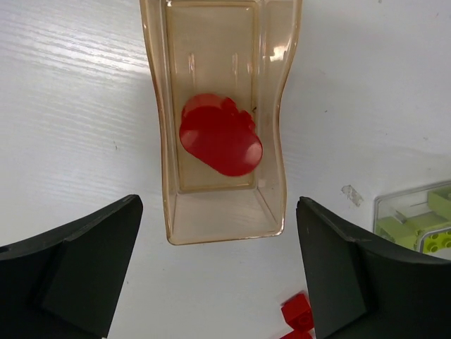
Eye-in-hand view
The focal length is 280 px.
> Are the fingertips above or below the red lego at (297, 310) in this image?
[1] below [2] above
2
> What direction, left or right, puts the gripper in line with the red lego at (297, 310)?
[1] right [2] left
1
